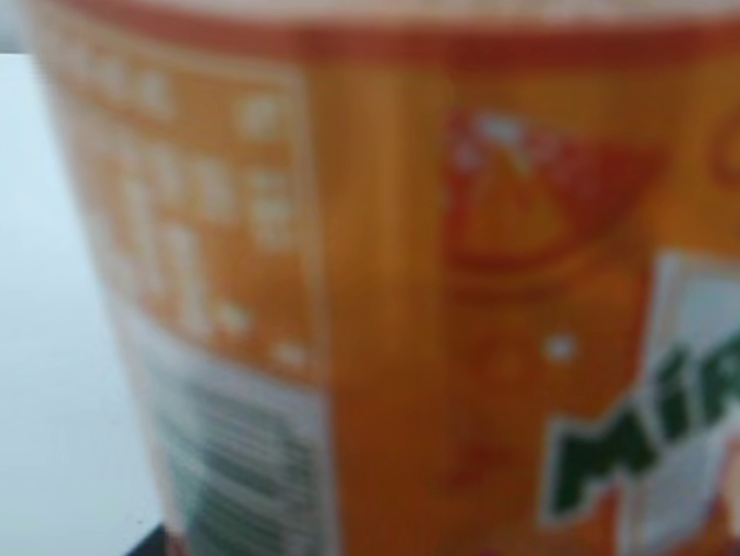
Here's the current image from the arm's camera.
How much distance separates the camera from point (63, 360)? Give it in m.
Answer: 0.299 meters.
Need depth of point (23, 264) from the camera. Give it in m.
Answer: 0.349 meters.
Camera distance of point (77, 412)? Give it in m.
Answer: 0.277 meters.
Could you estimate how far point (72, 322) is from the camera? Give it in m.
Answer: 0.316 meters.
Any idea how far point (63, 360) is from point (77, 412)? Give it in m.
Answer: 0.029 meters.
